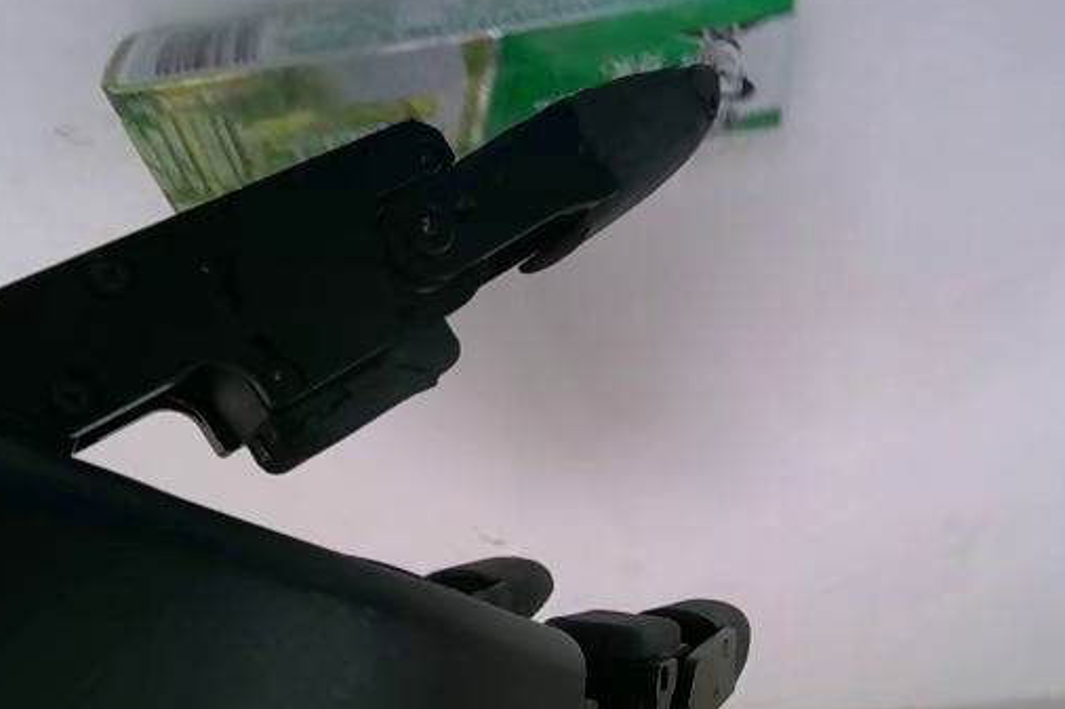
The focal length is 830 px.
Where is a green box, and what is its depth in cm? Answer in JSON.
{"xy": [449, 49], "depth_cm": 16.9}
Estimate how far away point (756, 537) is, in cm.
38.0
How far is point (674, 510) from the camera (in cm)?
36.2
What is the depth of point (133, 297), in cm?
7.4
